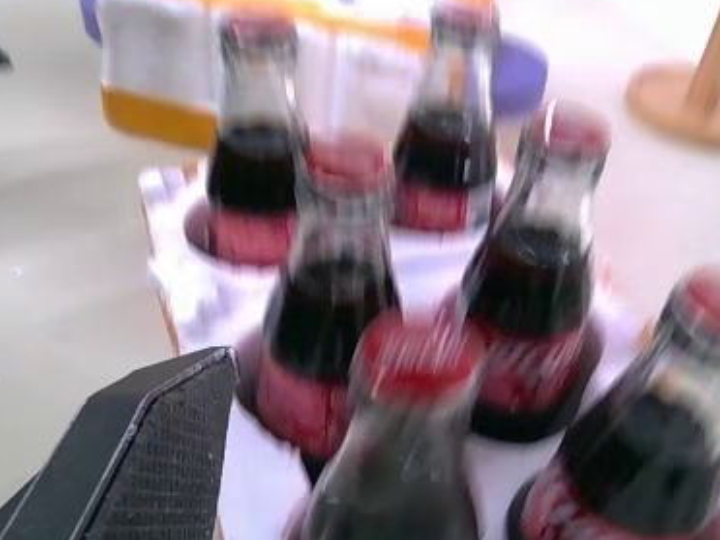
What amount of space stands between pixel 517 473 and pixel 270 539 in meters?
0.08

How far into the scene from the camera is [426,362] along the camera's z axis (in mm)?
161

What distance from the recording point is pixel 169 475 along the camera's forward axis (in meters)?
0.08

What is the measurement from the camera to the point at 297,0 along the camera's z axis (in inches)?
19.62

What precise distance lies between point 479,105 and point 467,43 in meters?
0.03

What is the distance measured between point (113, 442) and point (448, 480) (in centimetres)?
11.6

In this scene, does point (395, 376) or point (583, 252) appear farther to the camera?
point (583, 252)

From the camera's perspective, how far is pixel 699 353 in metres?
0.18

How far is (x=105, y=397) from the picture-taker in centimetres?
7.8

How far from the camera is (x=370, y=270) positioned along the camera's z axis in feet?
0.75

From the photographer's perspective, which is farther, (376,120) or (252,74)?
(376,120)

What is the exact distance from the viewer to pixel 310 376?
235 millimetres

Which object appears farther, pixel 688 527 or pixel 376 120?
pixel 376 120

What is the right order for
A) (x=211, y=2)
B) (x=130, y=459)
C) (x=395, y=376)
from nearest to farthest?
1. (x=130, y=459)
2. (x=395, y=376)
3. (x=211, y=2)

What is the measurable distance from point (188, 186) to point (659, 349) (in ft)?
0.72

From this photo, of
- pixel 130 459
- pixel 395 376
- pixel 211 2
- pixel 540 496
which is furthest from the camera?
pixel 211 2

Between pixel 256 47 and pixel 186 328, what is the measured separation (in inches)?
4.09

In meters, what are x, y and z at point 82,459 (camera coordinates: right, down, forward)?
(-0.025, 0.017, 0.068)

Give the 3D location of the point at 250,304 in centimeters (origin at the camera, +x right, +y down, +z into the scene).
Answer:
(-4.0, 1.3, 28.6)

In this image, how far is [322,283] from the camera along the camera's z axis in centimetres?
22.8

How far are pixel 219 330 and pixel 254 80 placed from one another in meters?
0.09

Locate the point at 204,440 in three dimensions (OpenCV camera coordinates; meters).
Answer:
(-0.018, 0.020, 0.089)

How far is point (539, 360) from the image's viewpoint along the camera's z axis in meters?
0.25
